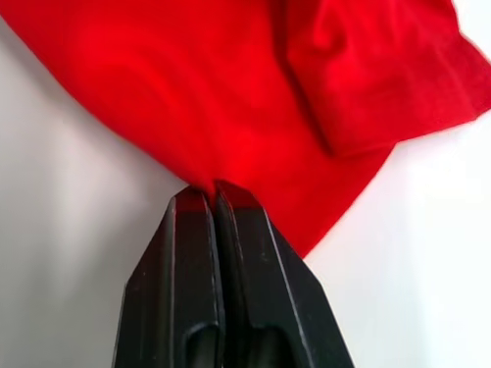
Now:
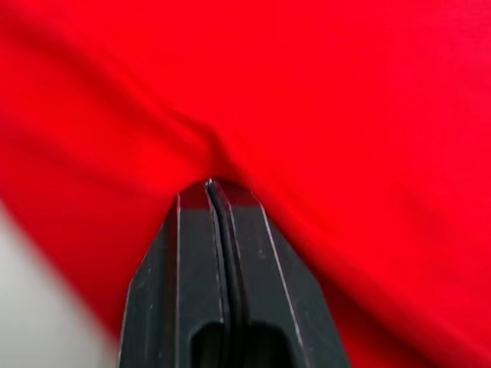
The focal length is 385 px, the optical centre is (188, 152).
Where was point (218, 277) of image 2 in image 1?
on the gripper
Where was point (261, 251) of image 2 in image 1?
on the gripper
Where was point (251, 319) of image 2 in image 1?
on the gripper
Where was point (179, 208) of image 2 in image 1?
on the gripper
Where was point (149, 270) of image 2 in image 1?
on the gripper
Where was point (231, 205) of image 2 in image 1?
on the gripper
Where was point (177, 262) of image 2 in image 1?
on the gripper
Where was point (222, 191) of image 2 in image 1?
on the gripper
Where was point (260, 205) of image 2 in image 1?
on the gripper
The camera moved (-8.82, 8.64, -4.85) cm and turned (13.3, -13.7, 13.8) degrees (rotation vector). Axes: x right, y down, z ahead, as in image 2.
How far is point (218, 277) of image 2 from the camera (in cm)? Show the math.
Match in image 1: it moves with the camera, so can't triangulate
Depth by eye ≈ 6.3 cm
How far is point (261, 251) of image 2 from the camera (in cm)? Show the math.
Match in image 1: it moves with the camera, so can't triangulate
Depth by eye ≈ 6.4 cm
